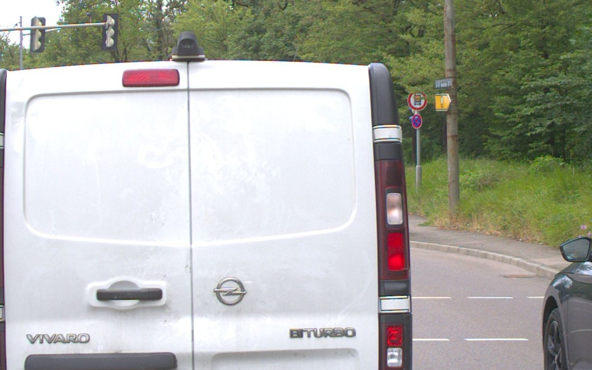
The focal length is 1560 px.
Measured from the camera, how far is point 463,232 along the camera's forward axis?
1199 inches

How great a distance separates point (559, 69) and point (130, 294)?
109 feet

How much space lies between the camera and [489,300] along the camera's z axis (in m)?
17.3

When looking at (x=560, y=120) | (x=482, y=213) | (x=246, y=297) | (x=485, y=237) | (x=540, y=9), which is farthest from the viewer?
(x=540, y=9)

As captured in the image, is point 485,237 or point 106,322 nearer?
point 106,322

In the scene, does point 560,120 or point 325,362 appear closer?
point 325,362

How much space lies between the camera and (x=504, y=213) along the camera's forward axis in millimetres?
30675

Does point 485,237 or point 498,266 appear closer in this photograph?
point 498,266

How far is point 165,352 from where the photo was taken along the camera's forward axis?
605 cm

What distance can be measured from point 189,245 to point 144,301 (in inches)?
11.0

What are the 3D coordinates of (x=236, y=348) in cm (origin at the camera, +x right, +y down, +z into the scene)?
(-23, 63, 607)

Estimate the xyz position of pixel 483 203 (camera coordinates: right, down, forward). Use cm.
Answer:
(386, 38, 3226)

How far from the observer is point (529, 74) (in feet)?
128

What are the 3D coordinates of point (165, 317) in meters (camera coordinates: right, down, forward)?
(-0.51, 0.51, 6.06)

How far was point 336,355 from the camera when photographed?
20.0 feet

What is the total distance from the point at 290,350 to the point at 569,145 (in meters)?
34.0

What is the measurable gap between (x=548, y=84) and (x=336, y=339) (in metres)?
31.7

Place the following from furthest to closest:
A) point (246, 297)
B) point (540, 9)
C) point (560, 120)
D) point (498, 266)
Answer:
point (540, 9) > point (560, 120) > point (498, 266) > point (246, 297)

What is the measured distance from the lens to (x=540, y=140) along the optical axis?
39559 millimetres

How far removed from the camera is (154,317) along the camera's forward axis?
6.05m

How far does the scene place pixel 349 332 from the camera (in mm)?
6124

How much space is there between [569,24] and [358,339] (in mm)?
34132

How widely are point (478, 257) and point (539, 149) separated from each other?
14.9 meters
